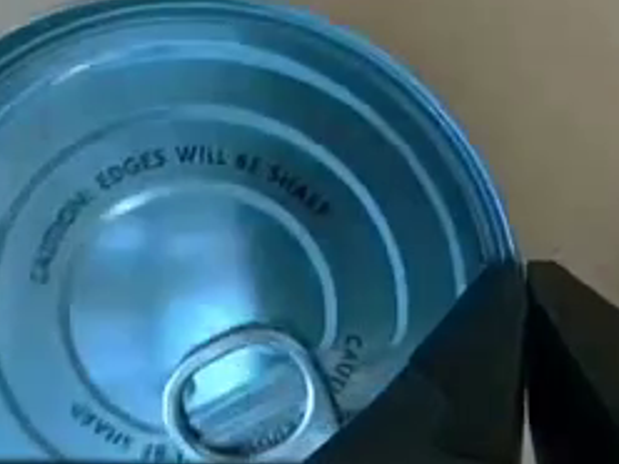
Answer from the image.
Prompt: How far off is the silver-lidded tin @ (178, 268) from whoever took this picture (cm)? A rough figure will do.
Response: approximately 13cm

Prompt: For this image, determine the depth of the point at (300, 273). [cm] A rough figure will do.
Response: approximately 13cm

Prompt: Depth of the point at (233, 108) from the viewer (cm)? A rough figure will do.
Response: approximately 12cm

Prompt: Depth reading at the point at (3, 103) (cm)? A rough figure will do.
Response: approximately 13cm

Prompt: Camera-to-point at (106, 1) range (cm)? A rough figure will do.
Response: approximately 12cm

Prompt: I want to know how far the point at (512, 11) is from the camera. [cm] A rough figure will do.
Response: approximately 13cm

Prompt: What's the distance from my viewpoint to the point at (305, 360) (cm)? A rough figure will do.
Response: approximately 13cm

